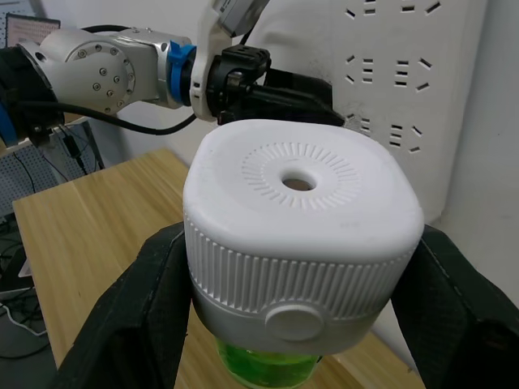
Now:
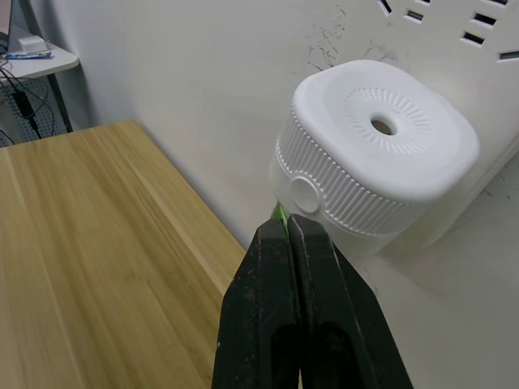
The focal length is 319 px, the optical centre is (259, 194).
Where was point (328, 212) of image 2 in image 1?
moved
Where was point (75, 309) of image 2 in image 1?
hidden
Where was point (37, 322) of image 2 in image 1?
hidden
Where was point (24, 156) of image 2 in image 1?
[87, 186]
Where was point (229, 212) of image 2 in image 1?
hidden
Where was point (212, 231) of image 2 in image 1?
hidden
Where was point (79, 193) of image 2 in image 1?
[133, 209]
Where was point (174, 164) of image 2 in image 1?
hidden
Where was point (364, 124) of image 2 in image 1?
moved
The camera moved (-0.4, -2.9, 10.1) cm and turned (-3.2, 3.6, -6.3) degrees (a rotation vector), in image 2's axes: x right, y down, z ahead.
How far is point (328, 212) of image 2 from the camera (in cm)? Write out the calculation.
In image 1: it moved, so can't triangulate
Depth by eye ≈ 9.5 cm
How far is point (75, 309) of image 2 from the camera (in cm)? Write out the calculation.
In image 1: hidden, so can't triangulate
Depth by eye ≈ 32.3 cm
